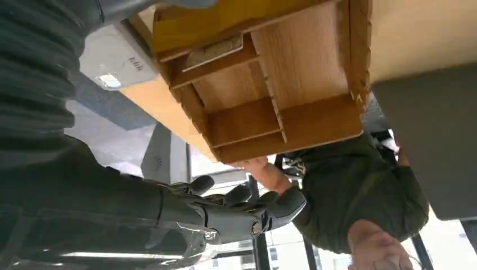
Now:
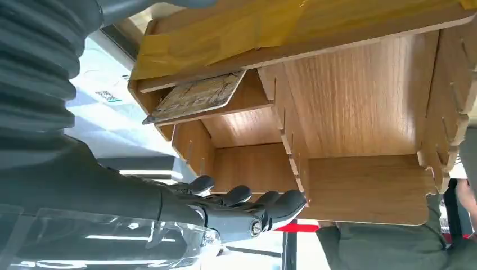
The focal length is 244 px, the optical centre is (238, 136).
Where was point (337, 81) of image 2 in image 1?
[294, 44]
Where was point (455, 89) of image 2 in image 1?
[362, 35]
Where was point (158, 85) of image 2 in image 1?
[176, 54]
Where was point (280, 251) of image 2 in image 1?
[250, 247]
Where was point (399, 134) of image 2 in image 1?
[337, 80]
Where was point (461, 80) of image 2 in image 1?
[363, 29]
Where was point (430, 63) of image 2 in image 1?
[347, 26]
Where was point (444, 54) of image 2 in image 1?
[353, 18]
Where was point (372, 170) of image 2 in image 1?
[324, 108]
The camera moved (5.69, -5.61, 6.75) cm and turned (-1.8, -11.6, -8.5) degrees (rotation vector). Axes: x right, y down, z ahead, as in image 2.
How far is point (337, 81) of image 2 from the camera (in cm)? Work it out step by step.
Same point in image 1: (294, 44)
Lens distortion: small
With the camera's turn undone = (294, 44) rotated by (1.8, 11.6, 8.5) degrees = (366, 42)
Shift in y = 42 − 81 = -39 px
Pixels from centre = 42 − 136 = -94 px
Depth = (focal length × move down − pixels from centre × move ahead) / shift = (244 × (-5.61) − (-94) × 6.75) / (-39) = (-1368.84 − (-634.5)) / (-39) = -734.34 / (-39) = 18.8 cm
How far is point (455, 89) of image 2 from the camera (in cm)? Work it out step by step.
Same point in image 1: (362, 35)
Lens distortion: small
With the camera's turn undone = (362, 35) rotated by (1.8, 11.6, 8.5) degrees = (452, 37)
Shift in y = 37 − 89 = -52 px
Pixels from centre = 37 − 136 = -99 px
Depth = (focal length × move down − pixels from centre × move ahead) / shift = (244 × (-5.61) − (-99) × 6.75) / (-52) = (-1368.84 − (-668.25)) / (-52) = -700.59 / (-52) = 13.5 cm
